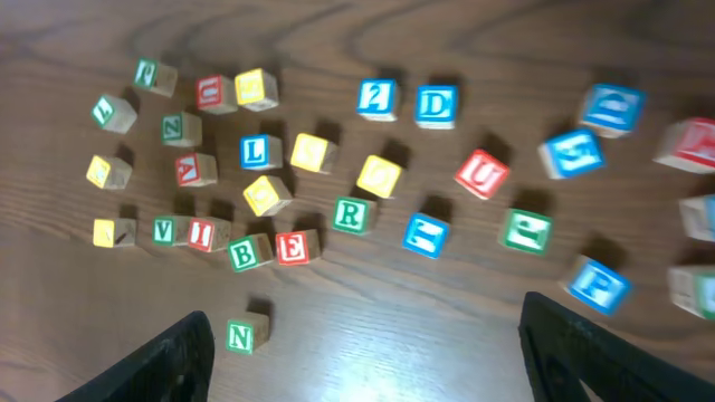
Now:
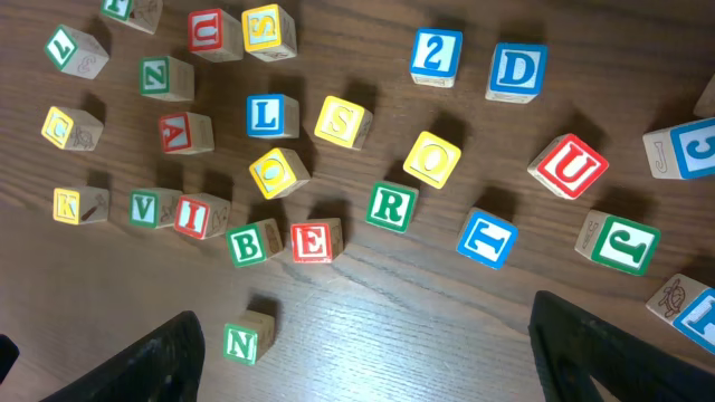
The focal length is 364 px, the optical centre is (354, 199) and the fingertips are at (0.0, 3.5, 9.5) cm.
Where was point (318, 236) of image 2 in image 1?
[297, 242]
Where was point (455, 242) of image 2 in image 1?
[400, 239]
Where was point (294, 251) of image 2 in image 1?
[279, 256]
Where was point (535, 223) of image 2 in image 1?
[468, 223]
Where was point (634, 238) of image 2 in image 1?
[533, 225]
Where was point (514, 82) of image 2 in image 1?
[434, 113]
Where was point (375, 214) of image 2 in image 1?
[340, 222]
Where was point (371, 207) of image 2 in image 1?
[335, 216]
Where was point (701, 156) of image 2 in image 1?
[572, 160]
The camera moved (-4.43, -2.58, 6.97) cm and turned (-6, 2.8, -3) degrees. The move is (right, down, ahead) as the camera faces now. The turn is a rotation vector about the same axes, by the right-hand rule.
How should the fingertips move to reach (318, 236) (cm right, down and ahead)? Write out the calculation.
Same point in image 1: (297, 242)
Lens distortion: small
Corrected for the turn = (297, 242) rotated by (6, -2.8, 3) degrees = (278, 200)
Parallax in x = 278 - 318 = -40 px
Pixels from centre = 278 - 354 = -76 px
Depth = (focal length × move right - pixels from centre × move ahead) / parallax = (364 × (-4.43) - (-76) × 6.97) / (-40) = (-1612.52 - (-529.72)) / (-40) = -1082.8 / (-40) = 27.1 cm
Right of the camera = (x - centre x) × depth / focal length = (318 - 354) × 27.1 / 364 = -2.7 cm
Down from the camera = (y - centre y) × depth / focal length = (236 - 199) × 27.1 / 364 = 2.8 cm
From the fingertips = (right, down, depth) - fingertips = (-2.7, 2.8, 27.1) - (0.0, 3.5, 9.5) = (-2.7, -0.7, 17.6) cm
Between the fingers? no
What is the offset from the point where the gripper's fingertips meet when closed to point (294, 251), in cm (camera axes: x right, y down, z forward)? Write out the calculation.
Same point in image 1: (279, 256)
Lens distortion: small
Corrected for the turn = (279, 256) rotated by (6, -2.8, 3) degrees = (259, 213)
Parallax in y = 213 - 251 = -38 px
Pixels from centre = 213 - 199 = 14 px
Depth = (focal length × move down - pixels from centre × move ahead) / parallax = (364 × (-2.58) - 14 × 6.97) / (-38) = (-939.12 - 97.58) / (-38) = -1036.7 / (-38) = 27.3 cm
Right of the camera = (x - centre x) × depth / focal length = (294 - 354) × 27.3 / 364 = -4.5 cm
Down from the camera = (y - centre y) × depth / focal length = (251 - 199) × 27.3 / 364 = 3.9 cm
From the fingertips = (right, down, depth) - fingertips = (-4.5, 3.9, 27.3) - (0.0, 3.5, 9.5) = (-4.5, 0.4, 17.8) cm
Between the fingers? no
